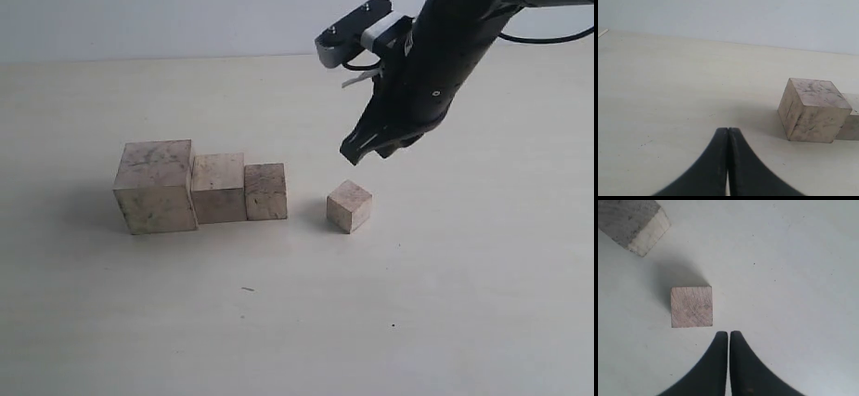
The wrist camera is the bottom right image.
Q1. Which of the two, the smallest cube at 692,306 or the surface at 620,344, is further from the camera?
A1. the surface at 620,344

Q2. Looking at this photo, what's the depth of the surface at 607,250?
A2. 0.217 meters

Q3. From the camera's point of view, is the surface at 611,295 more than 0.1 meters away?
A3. yep

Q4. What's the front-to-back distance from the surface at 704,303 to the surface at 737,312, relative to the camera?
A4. 0.048 meters

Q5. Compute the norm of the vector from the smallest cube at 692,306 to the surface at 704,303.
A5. 0.012 meters

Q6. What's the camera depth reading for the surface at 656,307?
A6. 0.225 meters

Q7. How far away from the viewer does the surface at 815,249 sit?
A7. 0.243 meters

